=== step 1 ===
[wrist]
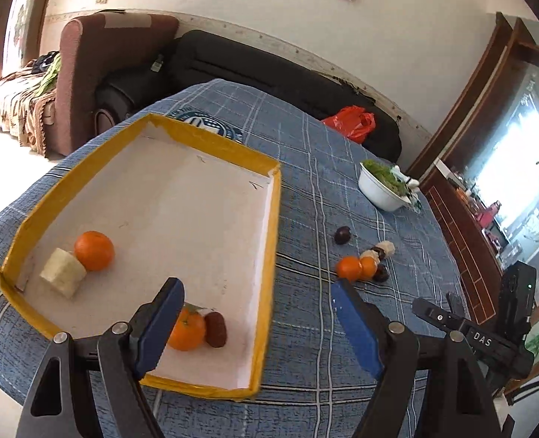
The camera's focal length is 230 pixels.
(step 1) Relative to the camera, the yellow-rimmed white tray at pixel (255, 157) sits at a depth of 0.346 m.
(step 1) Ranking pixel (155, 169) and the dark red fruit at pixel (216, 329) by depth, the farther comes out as pixel (155, 169).
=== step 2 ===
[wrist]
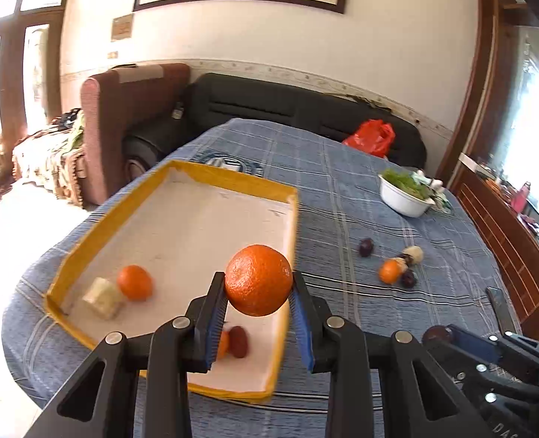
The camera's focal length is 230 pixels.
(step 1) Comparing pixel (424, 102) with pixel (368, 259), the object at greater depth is pixel (424, 102).
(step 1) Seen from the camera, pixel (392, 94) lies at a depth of 1.472 m.
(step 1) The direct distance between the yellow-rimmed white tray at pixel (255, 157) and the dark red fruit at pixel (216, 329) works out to 0.257 m.
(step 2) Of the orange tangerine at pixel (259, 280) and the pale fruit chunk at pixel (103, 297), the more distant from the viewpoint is the pale fruit chunk.
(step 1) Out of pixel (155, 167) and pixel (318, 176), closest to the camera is pixel (155, 167).
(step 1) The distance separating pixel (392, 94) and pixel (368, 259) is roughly 1.807 m.
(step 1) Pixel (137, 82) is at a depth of 0.984 m.
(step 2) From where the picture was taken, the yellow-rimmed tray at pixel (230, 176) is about 0.382 m away.
